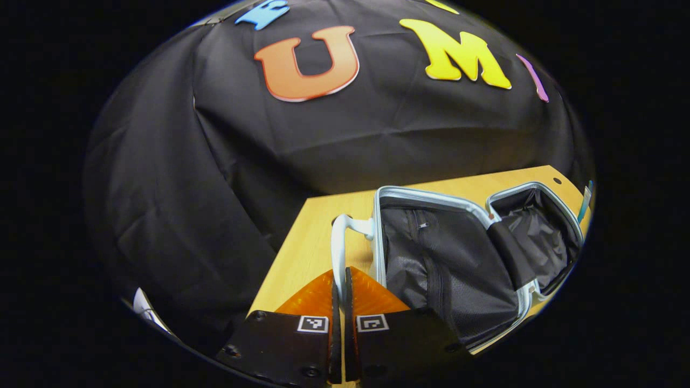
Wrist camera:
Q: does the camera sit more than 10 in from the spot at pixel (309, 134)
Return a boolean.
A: True
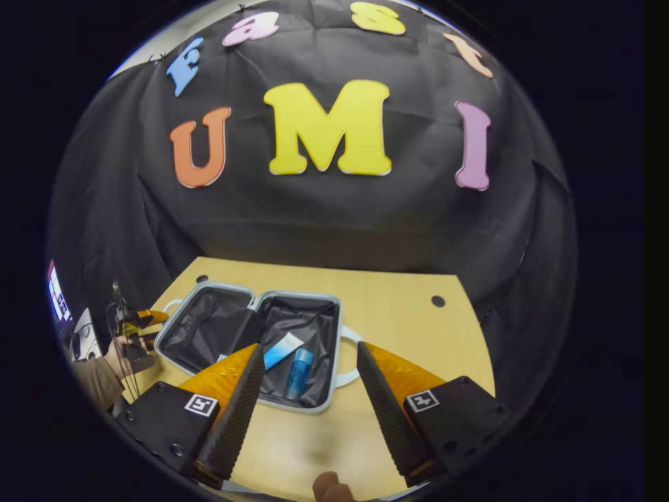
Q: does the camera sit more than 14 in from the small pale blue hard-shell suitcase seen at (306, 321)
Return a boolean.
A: True
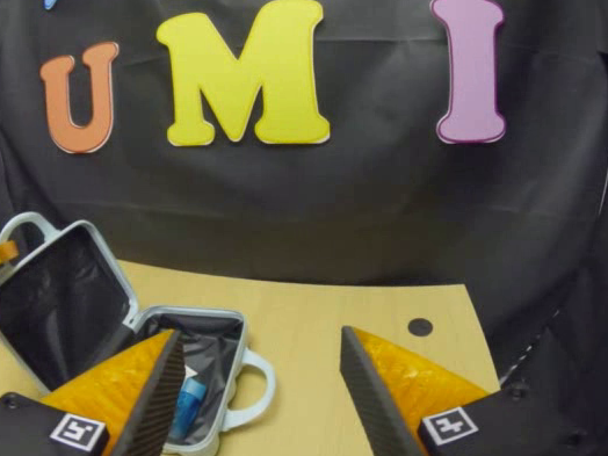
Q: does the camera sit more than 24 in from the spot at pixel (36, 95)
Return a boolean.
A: True
